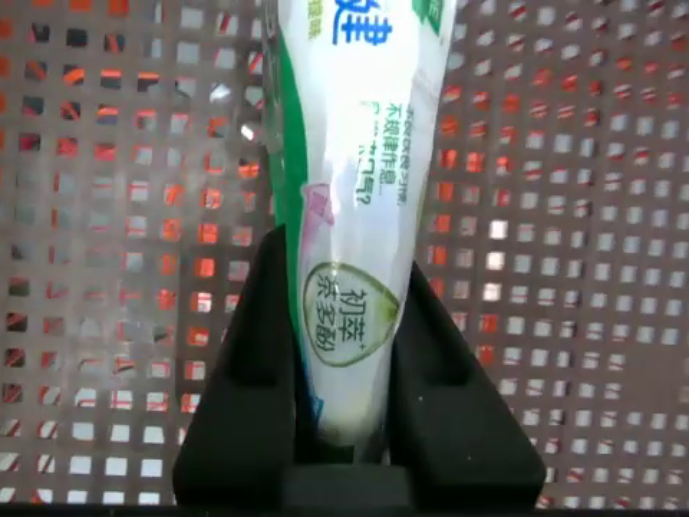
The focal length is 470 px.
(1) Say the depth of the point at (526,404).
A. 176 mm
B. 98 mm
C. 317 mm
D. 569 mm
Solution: A.
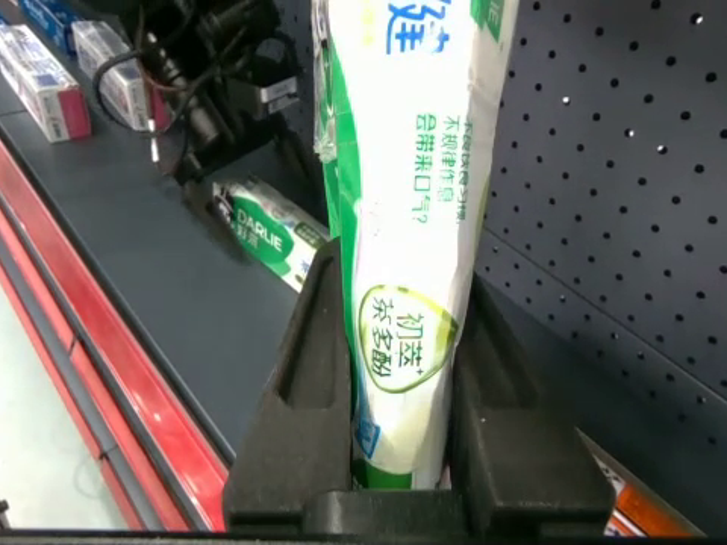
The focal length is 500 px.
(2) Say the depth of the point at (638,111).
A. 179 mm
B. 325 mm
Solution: B.
